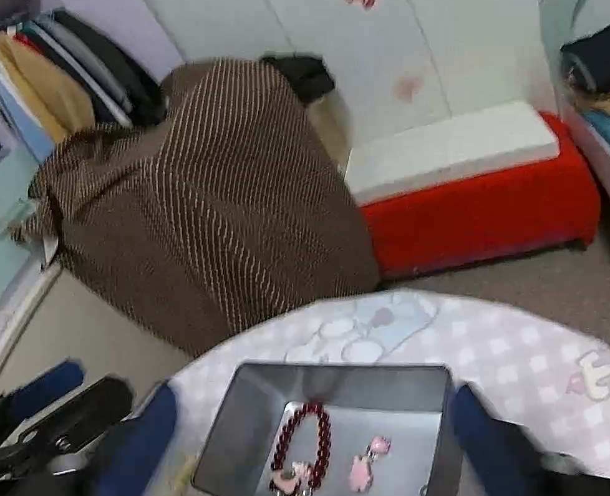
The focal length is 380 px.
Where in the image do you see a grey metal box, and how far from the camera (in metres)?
(246,407), 0.246 metres

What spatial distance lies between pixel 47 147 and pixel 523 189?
125.4 centimetres

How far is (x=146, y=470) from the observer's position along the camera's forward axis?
0.09 meters

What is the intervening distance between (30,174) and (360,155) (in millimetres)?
993

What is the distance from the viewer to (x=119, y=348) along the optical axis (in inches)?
34.79

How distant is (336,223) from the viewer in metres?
0.95

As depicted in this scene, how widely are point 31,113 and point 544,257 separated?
1528 mm

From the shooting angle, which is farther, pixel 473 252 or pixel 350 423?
pixel 473 252

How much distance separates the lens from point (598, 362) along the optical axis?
0.610 ft

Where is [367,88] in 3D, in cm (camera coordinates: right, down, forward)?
(19.8, -51.6, 115.9)

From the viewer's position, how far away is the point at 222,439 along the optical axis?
0.22 m

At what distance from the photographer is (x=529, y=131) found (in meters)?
0.90

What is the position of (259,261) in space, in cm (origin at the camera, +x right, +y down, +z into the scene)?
(-7.9, 2.3, 66.6)

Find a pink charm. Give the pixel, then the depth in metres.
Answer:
[365, 466], 0.213 metres

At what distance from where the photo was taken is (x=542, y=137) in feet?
2.79

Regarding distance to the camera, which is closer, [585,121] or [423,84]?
[585,121]

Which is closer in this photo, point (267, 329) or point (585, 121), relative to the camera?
point (267, 329)

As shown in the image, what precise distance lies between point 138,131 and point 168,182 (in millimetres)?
541

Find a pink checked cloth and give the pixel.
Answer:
(564, 426)

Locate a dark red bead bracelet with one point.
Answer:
(305, 441)

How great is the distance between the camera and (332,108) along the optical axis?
1227 millimetres
